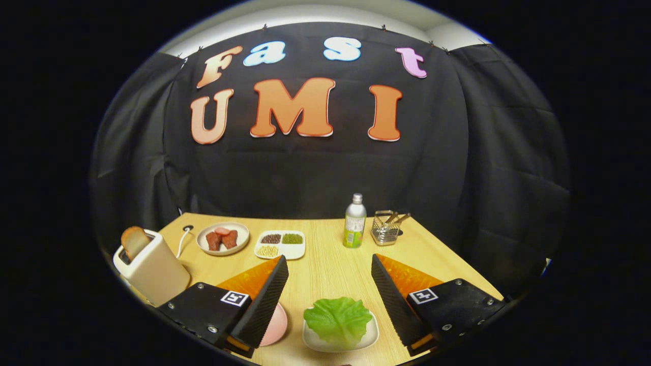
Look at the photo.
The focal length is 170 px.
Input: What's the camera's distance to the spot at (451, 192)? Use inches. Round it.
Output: The camera is 28 inches from the spot at (451, 192).
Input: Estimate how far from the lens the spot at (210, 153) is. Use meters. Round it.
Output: Its depth is about 0.67 meters.
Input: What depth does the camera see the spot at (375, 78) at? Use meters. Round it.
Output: Estimated at 0.57 meters.
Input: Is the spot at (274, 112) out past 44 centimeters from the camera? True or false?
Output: True.
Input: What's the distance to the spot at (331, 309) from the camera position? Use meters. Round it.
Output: Estimated at 0.25 meters.
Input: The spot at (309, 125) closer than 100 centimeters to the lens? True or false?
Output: True.
